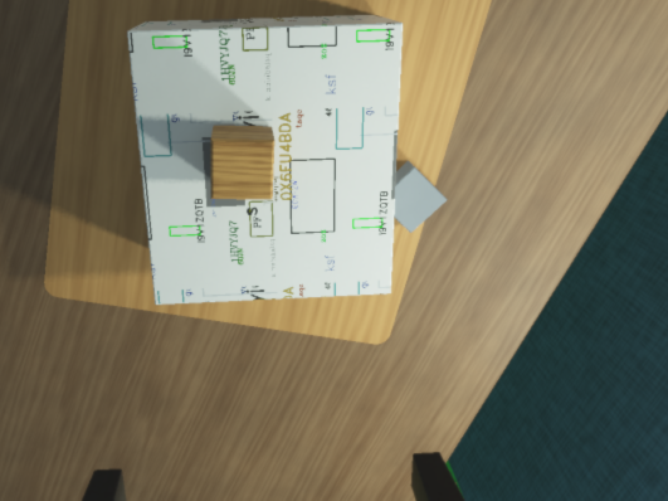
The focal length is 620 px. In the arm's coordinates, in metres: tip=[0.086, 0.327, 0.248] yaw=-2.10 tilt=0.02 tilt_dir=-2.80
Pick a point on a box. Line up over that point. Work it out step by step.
Box: at (317, 154)
Going straight down, the gripper lands at: (250, 175)
Gap right in the picture ≈ 0.045 m
Gap up in the picture ≈ 0.001 m
Picture right, in the arm's axes = (cos(yaw), sin(yaw)) = (cos(-2.10), sin(-2.10)) = (-0.505, -0.863)
Picture up, in the arm's axes = (-sin(yaw), cos(yaw)) = (0.863, -0.505)
Move = gap right × picture right + gap up × picture up = 0.045 × (-0.505, -0.863) + 0.001 × (0.863, -0.505) = (-0.022, -0.039) m
New position = tip + move = (0.086, 0.327) + (-0.022, -0.039) = (0.064, 0.288) m
Length of the move = √((-0.022)² + (-0.039)²) = 0.045 m
Lined up to begin with (within 0.02 m)? 0.045 ≥ 0.02, so no
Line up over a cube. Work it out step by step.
Cube: at (242, 163)
Going straight down, the gripper lands at: (250, 175)
Gap right in the picture ≈ -0.005 m
Gap up in the picture ≈ 0.008 m
Picture right, in the arm's axes = (cos(yaw), sin(yaw)) = (cos(-2.10), sin(-2.10)) = (-0.505, -0.863)
Picture up, in the arm's axes = (-sin(yaw), cos(yaw)) = (0.863, -0.505)
Move = gap right × picture right + gap up × picture up = -0.005 × (-0.505, -0.863) + 0.008 × (0.863, -0.505) = (0.009, 0.000) m
New position = tip + move = (0.086, 0.327) + (0.009, 0.000) = (0.095, 0.327) m
Length of the move = √(0.009² + 0.000²) = 0.009 m
Lined up to begin with (within 0.02 m)? 0.009 < 0.02, so yes
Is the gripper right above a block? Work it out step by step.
Block: at (414, 197)
Going straight down, the gripper lands at: (250, 175)
Gap right in the picture ≈ 0.128 m
Gap up in the picture ≈ -0.056 m
Picture right, in the arm's axes = (cos(yaw), sin(yaw)) = (cos(-2.10), sin(-2.10)) = (-0.505, -0.863)
Picture up, in the arm's axes = (-sin(yaw), cos(yaw)) = (0.863, -0.505)
Move = gap right × picture right + gap up × picture up = 0.128 × (-0.505, -0.863) + (-0.056) × (0.863, -0.505) = (-0.113, -0.082) m
New position = tip + move = (0.086, 0.327) + (-0.113, -0.082) = (-0.027, 0.245) m
Length of the move = √((-0.113)² + (-0.082)²) = 0.140 m
Lined up (within 0.02 m)? 0.140 ≥ 0.02, so no
